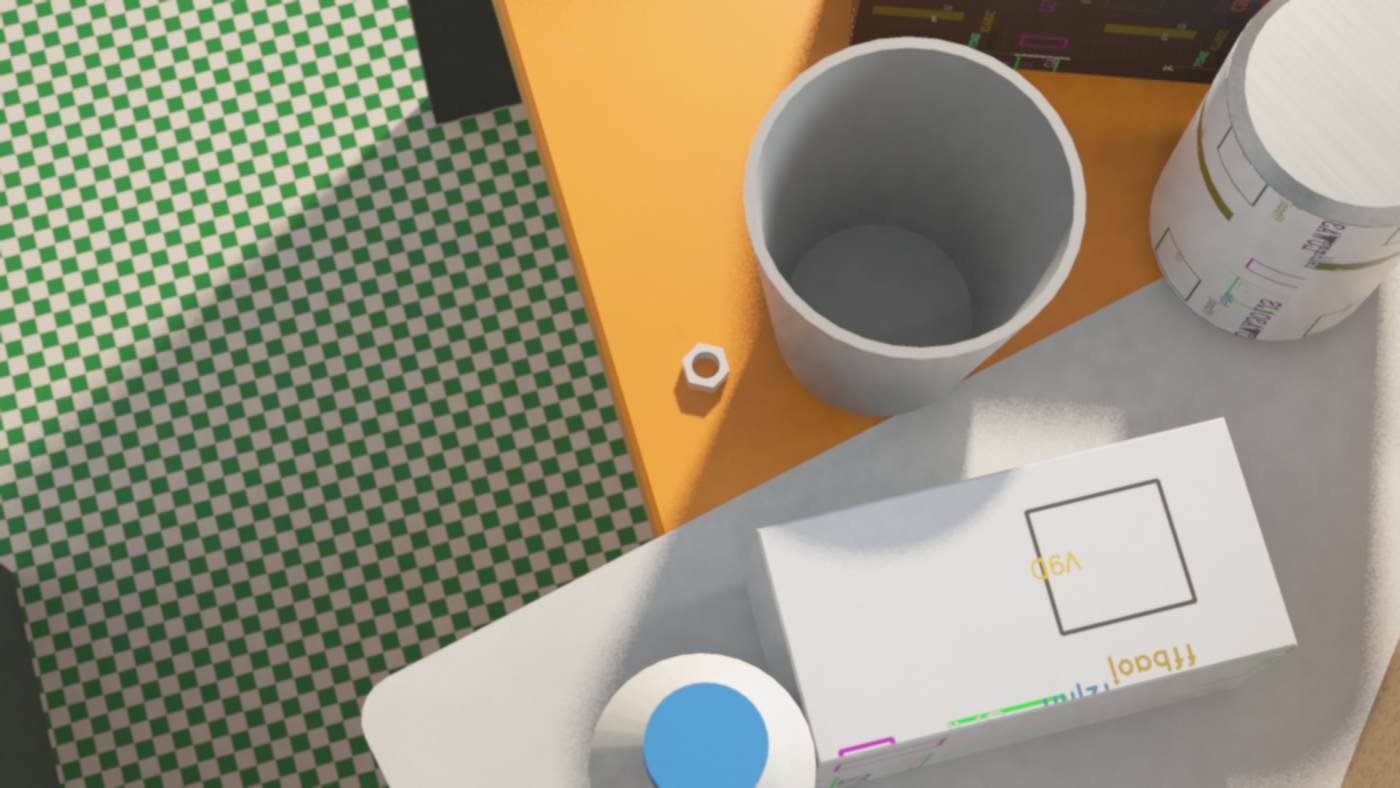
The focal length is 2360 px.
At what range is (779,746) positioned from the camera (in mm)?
583

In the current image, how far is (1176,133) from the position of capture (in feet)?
2.466

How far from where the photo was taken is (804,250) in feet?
2.390

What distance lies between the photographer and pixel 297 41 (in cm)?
153.1

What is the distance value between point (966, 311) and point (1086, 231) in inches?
1.92

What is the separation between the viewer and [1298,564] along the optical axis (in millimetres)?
712

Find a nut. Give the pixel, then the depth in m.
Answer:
[710, 354], 0.722 m

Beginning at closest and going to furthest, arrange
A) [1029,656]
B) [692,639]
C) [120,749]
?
[1029,656]
[692,639]
[120,749]

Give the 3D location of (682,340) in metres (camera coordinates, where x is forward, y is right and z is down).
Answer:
(0.728, -0.005, -0.017)

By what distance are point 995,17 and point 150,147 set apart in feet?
2.966

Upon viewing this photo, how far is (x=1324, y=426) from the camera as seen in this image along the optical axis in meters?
0.725

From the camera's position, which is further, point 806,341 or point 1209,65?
point 1209,65

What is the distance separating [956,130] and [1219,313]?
0.355ft

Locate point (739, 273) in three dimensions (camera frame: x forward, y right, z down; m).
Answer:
(0.735, 0.012, -0.038)

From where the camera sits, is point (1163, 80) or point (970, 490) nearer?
point (970, 490)

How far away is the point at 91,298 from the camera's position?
4.852 feet

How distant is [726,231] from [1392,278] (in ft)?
0.687

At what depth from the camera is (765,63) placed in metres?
0.755

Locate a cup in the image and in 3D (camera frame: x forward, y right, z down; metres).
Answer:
(908, 218), at (0.729, 0.065, -0.054)
